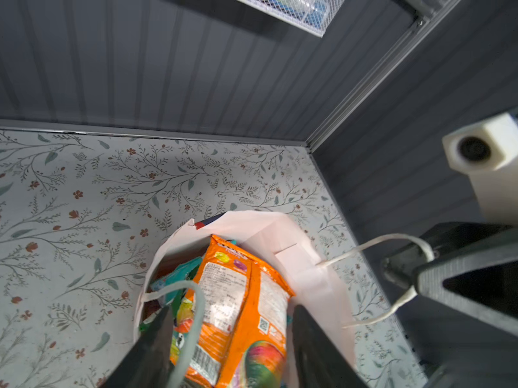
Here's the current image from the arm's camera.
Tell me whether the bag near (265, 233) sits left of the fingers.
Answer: no
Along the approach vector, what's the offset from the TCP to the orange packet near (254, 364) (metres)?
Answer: 0.048 m
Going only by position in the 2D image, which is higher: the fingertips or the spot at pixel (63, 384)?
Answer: the fingertips
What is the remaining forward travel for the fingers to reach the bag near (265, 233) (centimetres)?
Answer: 16.2 cm
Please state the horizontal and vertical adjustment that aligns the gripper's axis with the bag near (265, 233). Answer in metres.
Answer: right 0.043 m, then down 0.078 m
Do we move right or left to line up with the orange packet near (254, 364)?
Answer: right
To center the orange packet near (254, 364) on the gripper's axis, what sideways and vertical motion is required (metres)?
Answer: right 0.021 m, then down 0.131 m
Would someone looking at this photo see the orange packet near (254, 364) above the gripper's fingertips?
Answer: no
